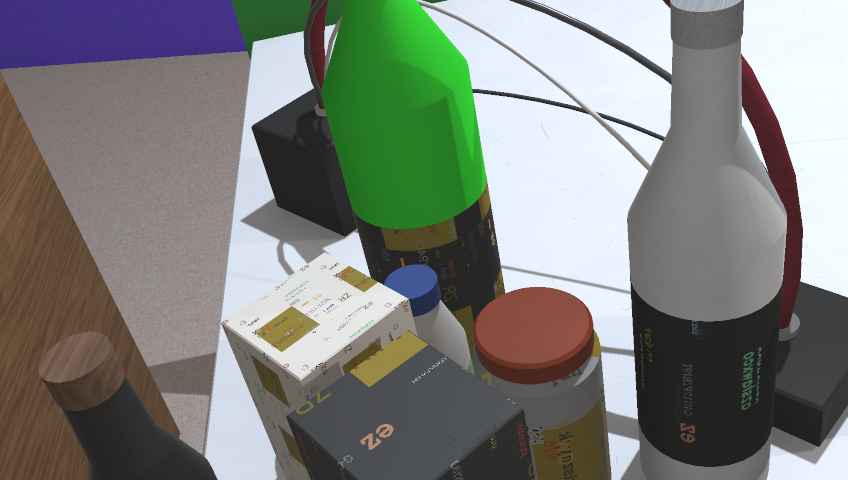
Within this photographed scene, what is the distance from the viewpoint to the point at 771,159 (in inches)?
19.93

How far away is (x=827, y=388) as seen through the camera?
1.776 feet

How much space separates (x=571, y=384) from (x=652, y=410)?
0.214ft

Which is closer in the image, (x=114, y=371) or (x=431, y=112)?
(x=114, y=371)

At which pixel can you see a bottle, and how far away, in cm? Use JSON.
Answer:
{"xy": [706, 268], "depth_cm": 42.3}

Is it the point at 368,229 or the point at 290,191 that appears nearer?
the point at 368,229

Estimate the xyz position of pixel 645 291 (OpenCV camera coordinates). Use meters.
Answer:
(0.112, 0.026, 0.457)

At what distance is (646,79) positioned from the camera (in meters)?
0.95

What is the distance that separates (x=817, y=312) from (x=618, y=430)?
152 mm

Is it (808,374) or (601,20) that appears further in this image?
(601,20)

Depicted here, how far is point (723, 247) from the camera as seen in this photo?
0.42m

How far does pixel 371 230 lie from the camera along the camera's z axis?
0.56 meters

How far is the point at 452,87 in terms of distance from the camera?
50.5 cm

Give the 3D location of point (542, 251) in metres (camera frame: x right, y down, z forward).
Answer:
(0.099, 0.010, 0.752)

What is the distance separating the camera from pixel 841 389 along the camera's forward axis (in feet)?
1.79

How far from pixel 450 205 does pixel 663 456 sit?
7.49 inches

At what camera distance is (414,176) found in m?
0.52

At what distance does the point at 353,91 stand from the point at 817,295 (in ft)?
1.12
